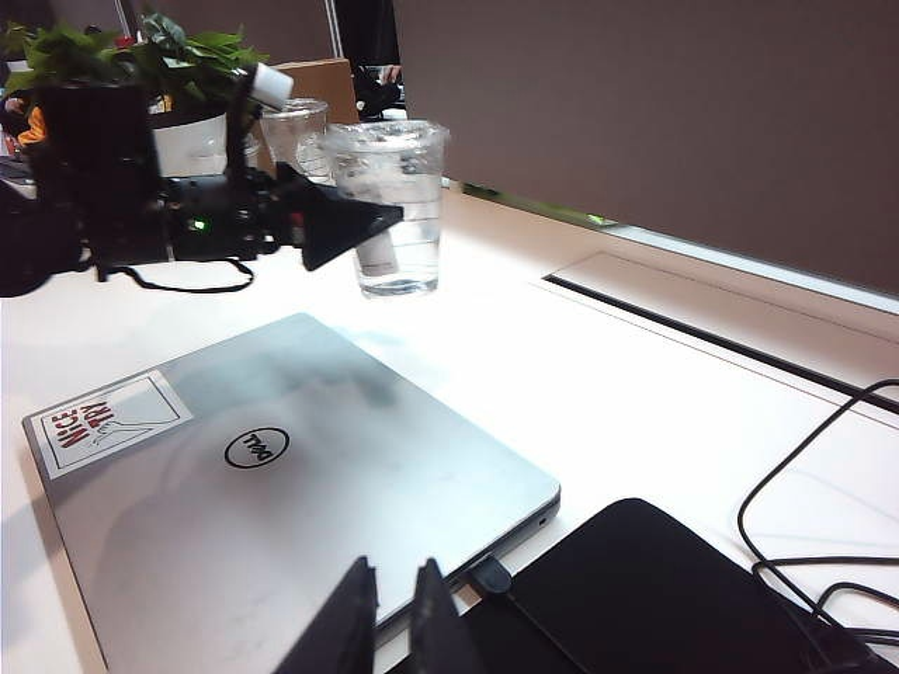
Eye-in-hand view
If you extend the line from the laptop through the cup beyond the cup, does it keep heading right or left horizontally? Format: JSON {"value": "right"}
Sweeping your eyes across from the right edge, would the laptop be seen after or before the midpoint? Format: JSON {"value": "after"}
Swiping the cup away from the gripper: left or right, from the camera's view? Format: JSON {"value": "left"}
